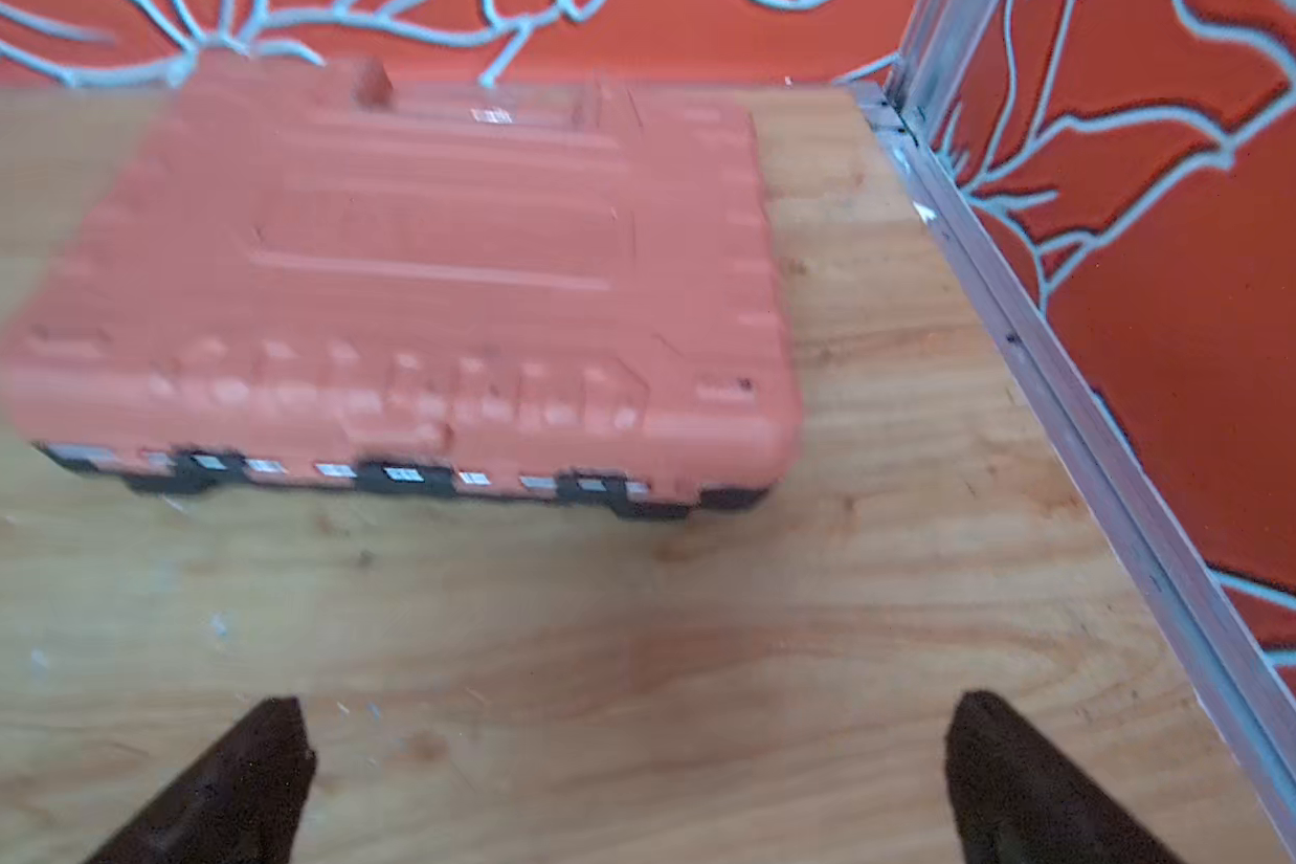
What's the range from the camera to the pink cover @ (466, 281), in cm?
About 25.6 cm from the camera.
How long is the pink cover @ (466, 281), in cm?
Probably 26.0 cm.
